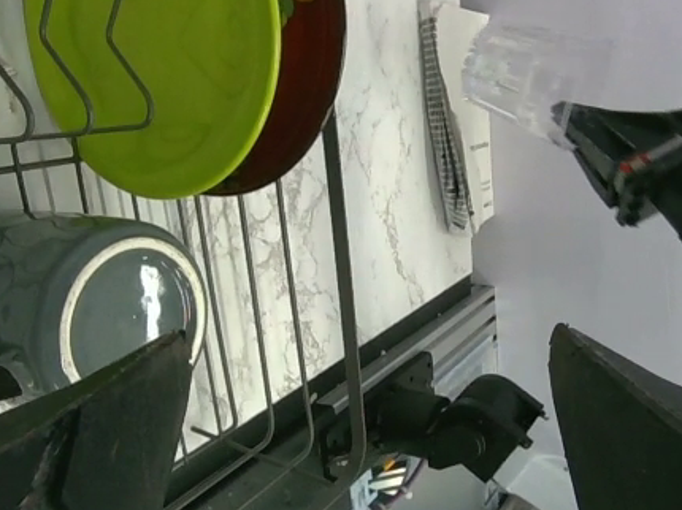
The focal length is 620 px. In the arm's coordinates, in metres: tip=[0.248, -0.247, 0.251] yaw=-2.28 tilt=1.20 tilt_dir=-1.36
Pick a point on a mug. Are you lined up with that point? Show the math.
Mug: pixel (43, 296)
Where the gripper would land if lowered vertically: (62, 312)
Error right in the image ≈ -0.005 m
Error up in the image ≈ 0.005 m
Image right, in the arm's axes = (cos(yaw), sin(yaw)) = (cos(-2.28), sin(-2.28)) = (-0.651, -0.759)
Image up, in the arm's axes = (-sin(yaw), cos(yaw)) = (0.759, -0.651)
Move = error right · image right + error up · image up = -0.005 · (-0.651, -0.759) + 0.005 · (0.759, -0.651) = (0.007, 0.001) m
New position = tip + move = (0.248, -0.247) + (0.007, 0.001) = (0.255, -0.246) m
Length of the move = √(0.007² + 0.001²) = 0.007 m
Lined up (within 0.02 m)? 0.007 < 0.02, so yes
